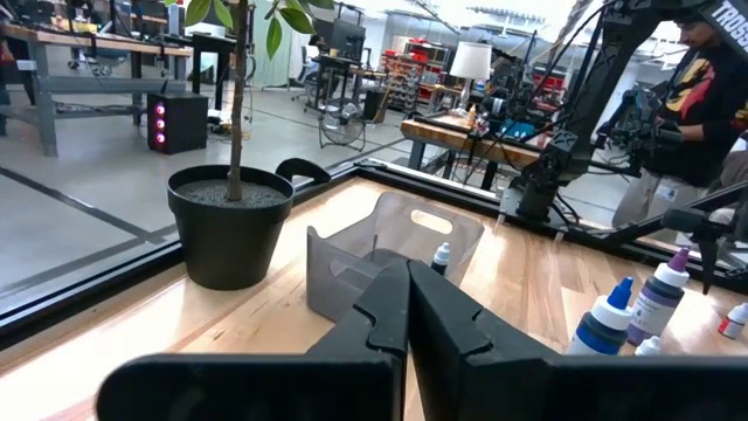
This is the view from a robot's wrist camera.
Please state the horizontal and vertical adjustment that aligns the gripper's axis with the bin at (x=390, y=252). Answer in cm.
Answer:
Go 0.8 cm right and 17.5 cm down.
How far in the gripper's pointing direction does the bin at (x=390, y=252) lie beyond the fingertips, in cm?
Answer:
Around 38.6 cm to go.
